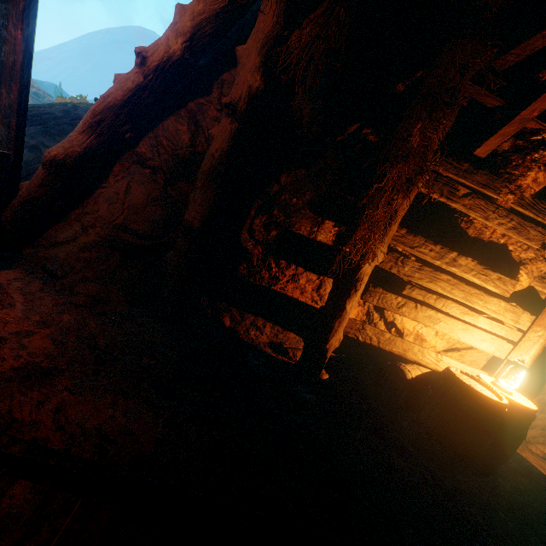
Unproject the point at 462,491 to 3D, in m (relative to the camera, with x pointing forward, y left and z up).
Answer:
(2.79, -1.94, -2.24)

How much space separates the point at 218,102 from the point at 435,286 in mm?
3536

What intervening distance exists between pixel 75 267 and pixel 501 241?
5382mm

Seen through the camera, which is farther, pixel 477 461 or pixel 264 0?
pixel 477 461

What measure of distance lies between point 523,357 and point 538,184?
2.21 m

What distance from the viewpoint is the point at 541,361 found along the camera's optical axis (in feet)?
14.1

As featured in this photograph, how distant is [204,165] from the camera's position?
2961 mm

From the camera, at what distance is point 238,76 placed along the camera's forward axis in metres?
2.82

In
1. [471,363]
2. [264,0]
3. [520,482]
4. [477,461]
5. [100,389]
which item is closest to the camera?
[100,389]

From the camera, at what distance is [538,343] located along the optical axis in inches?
139

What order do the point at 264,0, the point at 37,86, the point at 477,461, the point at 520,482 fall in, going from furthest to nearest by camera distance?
the point at 37,86
the point at 520,482
the point at 477,461
the point at 264,0

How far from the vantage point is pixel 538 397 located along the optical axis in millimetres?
4797

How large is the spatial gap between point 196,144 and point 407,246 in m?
2.86

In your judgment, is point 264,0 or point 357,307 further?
point 357,307

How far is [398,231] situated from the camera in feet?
11.1

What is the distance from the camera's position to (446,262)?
138 inches

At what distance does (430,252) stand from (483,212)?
2.53 feet

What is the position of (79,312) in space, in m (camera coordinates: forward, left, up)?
(2.81, 1.99, -0.41)

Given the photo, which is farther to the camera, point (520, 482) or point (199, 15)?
point (520, 482)

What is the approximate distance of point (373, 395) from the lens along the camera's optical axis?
161 inches

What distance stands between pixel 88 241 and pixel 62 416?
2116 millimetres

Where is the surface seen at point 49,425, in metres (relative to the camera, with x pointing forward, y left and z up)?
(1.72, 1.40, -0.96)

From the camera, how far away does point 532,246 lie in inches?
138
